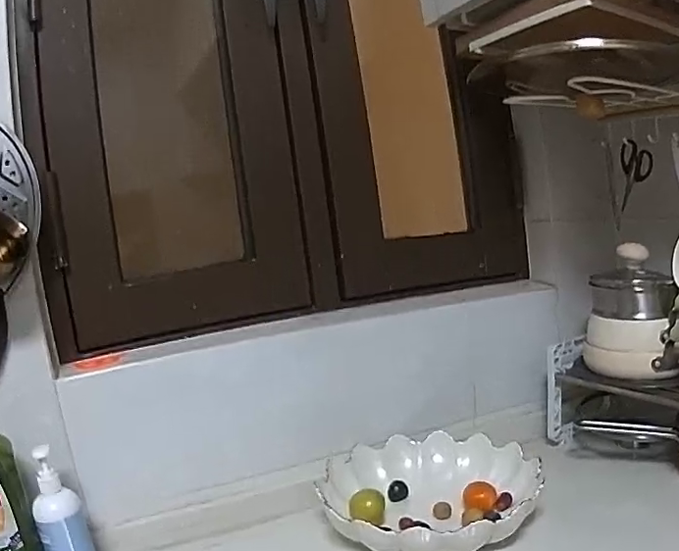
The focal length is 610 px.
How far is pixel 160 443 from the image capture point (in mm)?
723

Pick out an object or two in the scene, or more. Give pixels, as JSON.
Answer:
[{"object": "white scalloped fruit bowl", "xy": [431, 514]}]

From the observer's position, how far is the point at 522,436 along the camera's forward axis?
948mm

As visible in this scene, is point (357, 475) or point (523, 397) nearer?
point (357, 475)

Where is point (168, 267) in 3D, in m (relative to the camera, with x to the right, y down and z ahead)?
(-0.232, -0.016, 0.806)

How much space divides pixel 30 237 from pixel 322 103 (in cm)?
45.1

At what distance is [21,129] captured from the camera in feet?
2.281

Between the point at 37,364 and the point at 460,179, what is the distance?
702 millimetres

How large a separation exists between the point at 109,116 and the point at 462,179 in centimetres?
56.0

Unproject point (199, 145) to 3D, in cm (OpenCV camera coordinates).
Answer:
(-19.0, -18.6, 81.7)

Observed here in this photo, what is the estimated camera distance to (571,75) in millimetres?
687

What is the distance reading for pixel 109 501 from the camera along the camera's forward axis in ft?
2.284

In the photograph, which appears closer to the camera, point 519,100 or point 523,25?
point 523,25

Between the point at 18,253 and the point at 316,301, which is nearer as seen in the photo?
the point at 18,253

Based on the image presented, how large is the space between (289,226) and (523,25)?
0.424 m

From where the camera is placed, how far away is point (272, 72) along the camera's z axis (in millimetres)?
843

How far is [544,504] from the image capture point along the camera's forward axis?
72.7 cm

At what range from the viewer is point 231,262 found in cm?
82.9
